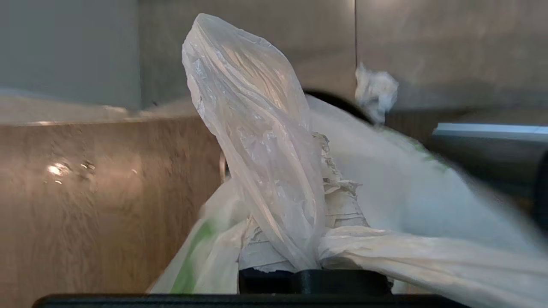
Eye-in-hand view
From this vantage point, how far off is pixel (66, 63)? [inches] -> Somewhere near 18.5 in.
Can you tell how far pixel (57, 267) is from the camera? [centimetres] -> Maybe 73.5 cm.
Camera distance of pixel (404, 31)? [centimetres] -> Its depth is about 61.2 cm.
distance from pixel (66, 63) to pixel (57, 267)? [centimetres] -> Just about 57.4 cm.
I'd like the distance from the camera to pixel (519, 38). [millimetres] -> The depth is 577 mm.
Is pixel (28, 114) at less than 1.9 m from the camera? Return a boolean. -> True
